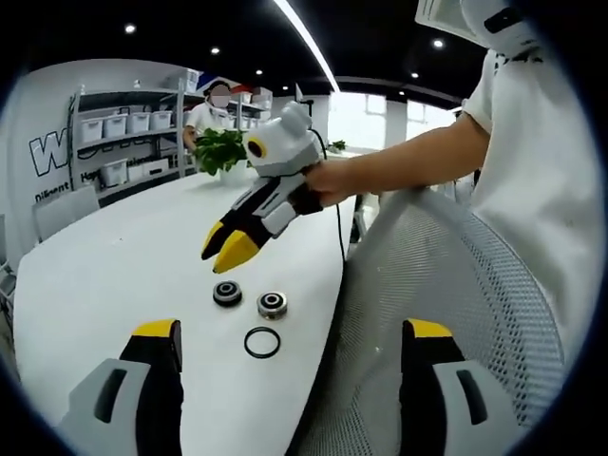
1. How far is the spot at (187,249) from me, looking through this camera?
about 0.399 m
2. i need the depth for the spot at (284,97)
about 4.898 m
3. What distance separates the spot at (296,92) from the camera?
about 1.805 m
4. Based on this photo, what's the distance between the spot at (296,92) and the spot at (284,97)?
about 3.932 m
5. does the spot at (452,150) exceed 0.1 m in distance from the camera
Return a boolean.
true
